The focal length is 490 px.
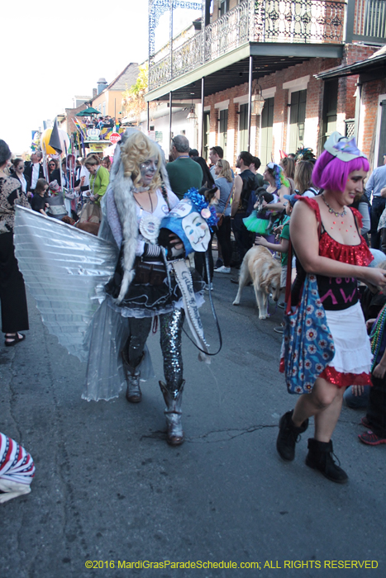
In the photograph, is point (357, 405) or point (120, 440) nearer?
point (120, 440)

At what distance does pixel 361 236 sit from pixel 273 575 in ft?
5.66

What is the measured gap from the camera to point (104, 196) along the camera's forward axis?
312 centimetres

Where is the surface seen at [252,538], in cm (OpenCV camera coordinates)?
(28, 117, 229)

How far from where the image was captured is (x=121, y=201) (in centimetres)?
296

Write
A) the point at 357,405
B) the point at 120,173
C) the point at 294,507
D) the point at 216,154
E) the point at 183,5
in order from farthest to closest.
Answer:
the point at 183,5
the point at 216,154
the point at 357,405
the point at 120,173
the point at 294,507

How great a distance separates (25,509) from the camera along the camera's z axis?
97.1 inches

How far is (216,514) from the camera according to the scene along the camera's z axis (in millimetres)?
2449

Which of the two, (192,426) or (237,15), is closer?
(192,426)

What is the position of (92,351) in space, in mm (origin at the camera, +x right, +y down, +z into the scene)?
(-691, 428, 3348)

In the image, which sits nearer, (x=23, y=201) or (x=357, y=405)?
(x=357, y=405)

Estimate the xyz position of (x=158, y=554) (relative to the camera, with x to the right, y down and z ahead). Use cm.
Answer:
(-16, 119, 219)

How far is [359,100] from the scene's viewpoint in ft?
36.7

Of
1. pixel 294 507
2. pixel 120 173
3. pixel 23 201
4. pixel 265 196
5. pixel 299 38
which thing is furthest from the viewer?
pixel 299 38

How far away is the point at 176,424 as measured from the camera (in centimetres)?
311

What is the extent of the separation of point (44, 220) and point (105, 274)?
53 cm

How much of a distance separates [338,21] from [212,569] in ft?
44.2

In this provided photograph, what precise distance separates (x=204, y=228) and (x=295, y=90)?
12.9m

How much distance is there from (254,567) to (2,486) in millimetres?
1287

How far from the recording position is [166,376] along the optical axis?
315 centimetres

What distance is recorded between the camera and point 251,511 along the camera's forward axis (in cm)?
248

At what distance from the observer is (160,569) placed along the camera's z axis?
6.95ft

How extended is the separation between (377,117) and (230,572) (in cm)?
1085
